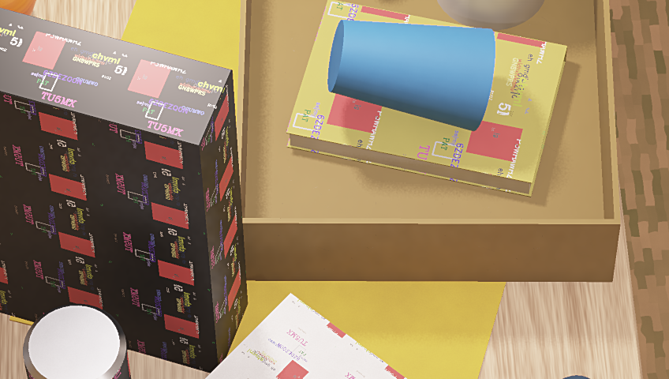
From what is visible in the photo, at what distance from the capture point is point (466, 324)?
2000 mm

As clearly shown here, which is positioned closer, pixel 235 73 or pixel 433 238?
pixel 433 238

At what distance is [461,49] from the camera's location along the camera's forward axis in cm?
200.9

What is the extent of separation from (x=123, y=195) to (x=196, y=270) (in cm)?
8.1

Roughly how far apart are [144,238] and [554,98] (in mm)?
380

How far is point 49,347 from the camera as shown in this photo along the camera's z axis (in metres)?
1.854

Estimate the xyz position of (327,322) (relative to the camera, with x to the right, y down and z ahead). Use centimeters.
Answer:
(-0.5, 8.9, 196.1)

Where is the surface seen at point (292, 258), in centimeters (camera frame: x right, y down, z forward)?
(-2.9, 4.7, 199.5)

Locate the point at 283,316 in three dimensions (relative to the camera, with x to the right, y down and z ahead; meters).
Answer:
(-0.034, 0.085, 1.964)

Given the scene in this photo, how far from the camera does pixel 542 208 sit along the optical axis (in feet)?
6.716

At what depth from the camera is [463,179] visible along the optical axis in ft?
6.751

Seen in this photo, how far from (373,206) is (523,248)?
0.125 meters

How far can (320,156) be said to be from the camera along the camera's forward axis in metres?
2.073

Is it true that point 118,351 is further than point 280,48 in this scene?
No

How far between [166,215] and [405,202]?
27.5 cm

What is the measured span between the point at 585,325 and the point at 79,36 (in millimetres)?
434

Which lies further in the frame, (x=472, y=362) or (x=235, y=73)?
(x=235, y=73)

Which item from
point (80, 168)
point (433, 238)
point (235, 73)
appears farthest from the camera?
point (235, 73)

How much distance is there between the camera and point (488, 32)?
6.646ft

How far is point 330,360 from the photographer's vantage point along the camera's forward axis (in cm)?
194.5

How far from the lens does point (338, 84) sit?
2.009 m

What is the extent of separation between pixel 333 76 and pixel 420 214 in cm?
11.6

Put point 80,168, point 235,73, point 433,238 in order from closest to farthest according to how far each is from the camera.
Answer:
1. point 80,168
2. point 433,238
3. point 235,73
